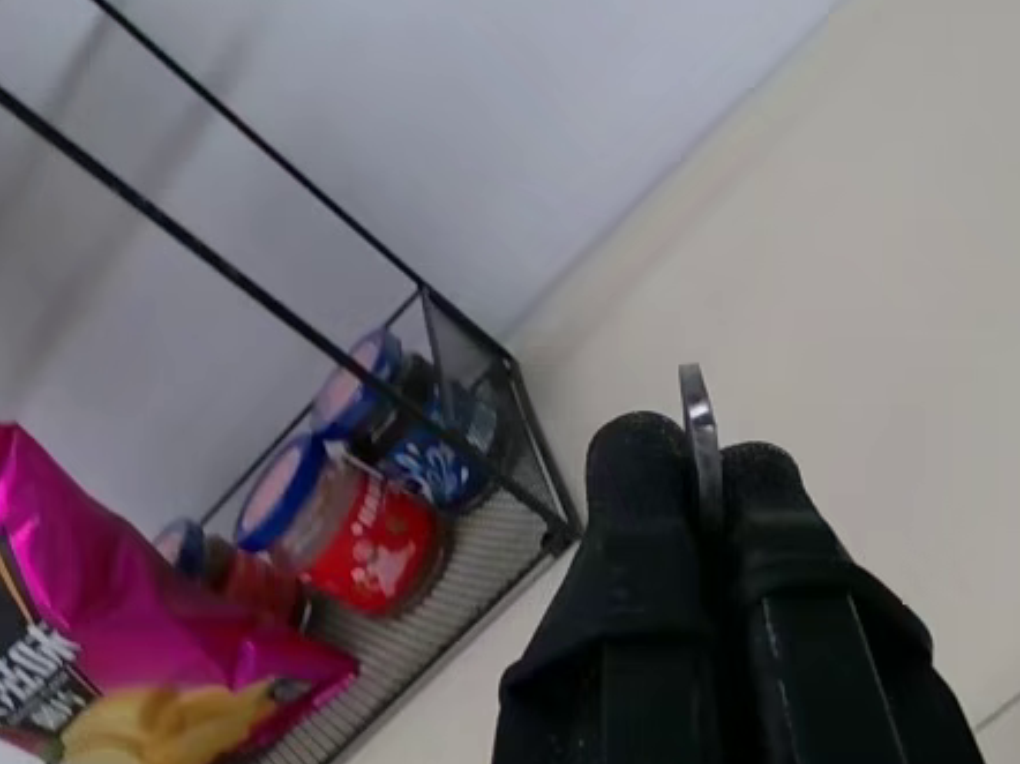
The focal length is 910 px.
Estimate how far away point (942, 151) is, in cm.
35.5
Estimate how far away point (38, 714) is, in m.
0.393
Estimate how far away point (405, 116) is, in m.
0.511
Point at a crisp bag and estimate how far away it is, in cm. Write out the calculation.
Position in the image: (35, 622)
Edges: (28, 749), (161, 557)
Size in pixels = √((161 - 28)² + (749 - 557)²) = 234 px
Actual size ≈ 10.1 cm
Depth = focal length × actual size / size in pixels = 910 × 10.1 / 234 = 39.3 cm
